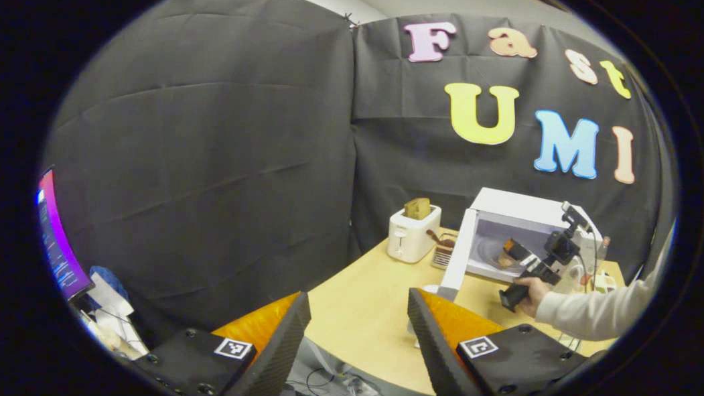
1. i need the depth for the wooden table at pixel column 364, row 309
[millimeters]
~508mm.
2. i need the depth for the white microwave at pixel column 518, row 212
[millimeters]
~491mm.
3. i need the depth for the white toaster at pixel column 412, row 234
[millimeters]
~676mm.
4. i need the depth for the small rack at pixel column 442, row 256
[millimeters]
~669mm.
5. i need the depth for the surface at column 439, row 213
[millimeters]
~783mm.
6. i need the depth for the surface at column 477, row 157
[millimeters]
~857mm.
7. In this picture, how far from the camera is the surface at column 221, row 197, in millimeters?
~652mm.
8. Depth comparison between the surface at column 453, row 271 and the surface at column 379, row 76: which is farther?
The surface at column 379, row 76.
